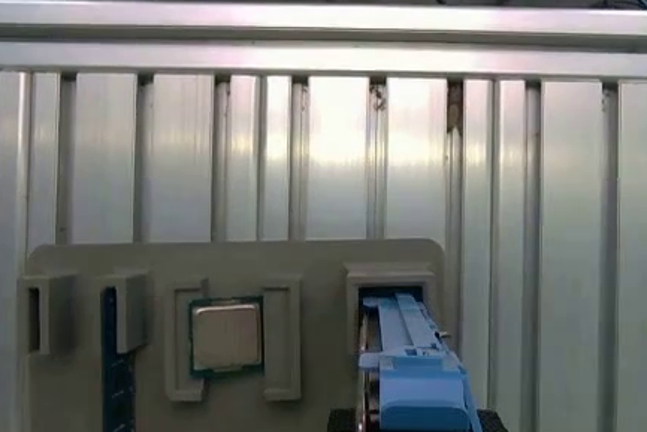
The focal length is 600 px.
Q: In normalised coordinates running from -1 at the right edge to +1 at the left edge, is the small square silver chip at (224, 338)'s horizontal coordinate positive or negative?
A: positive
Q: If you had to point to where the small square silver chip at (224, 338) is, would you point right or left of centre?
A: left
